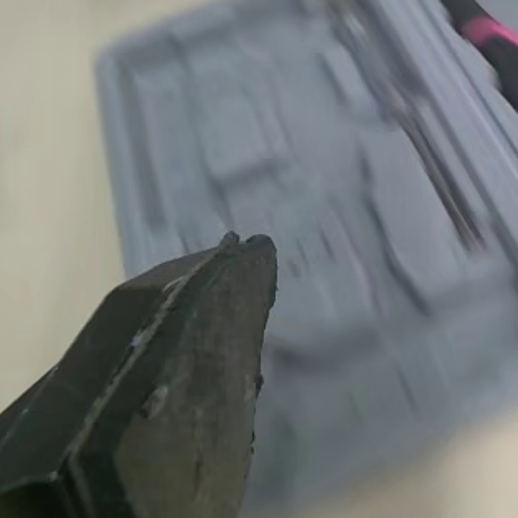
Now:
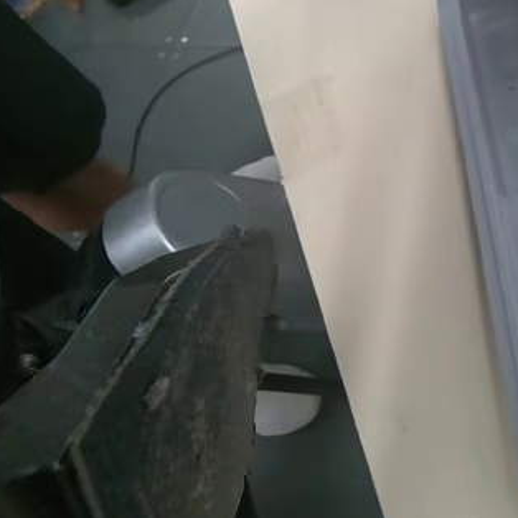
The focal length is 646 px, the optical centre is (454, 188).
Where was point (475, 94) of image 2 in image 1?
[130, 146]
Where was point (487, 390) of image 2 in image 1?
hidden
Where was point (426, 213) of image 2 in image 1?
[98, 272]
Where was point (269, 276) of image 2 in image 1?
on the gripper
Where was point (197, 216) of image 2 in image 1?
out of view
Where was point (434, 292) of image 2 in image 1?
hidden
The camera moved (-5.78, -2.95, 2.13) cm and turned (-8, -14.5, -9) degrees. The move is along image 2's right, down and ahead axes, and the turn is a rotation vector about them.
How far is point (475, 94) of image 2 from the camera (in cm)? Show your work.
Match in image 1: (130, 146)
Lens distortion: small
With the camera's turn undone = (130, 146) rotated by (8, 14.5, 9) degrees = (326, 26)
Parallax in x = 326 - 475 = -149 px
Pixels from centre = 326 - 454 = -128 px
Depth = (focal length * move right - pixels from centre * move ahead) / parallax = (646 * (-5.78) - (-128) * 2.13) / (-149) = (-3733.88 - (-272.64)) / (-149) = -3461.24 / (-149) = 23.2 cm
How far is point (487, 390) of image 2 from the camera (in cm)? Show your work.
Match in image 1: hidden, so can't triangulate
Estimated depth: about 20.7 cm
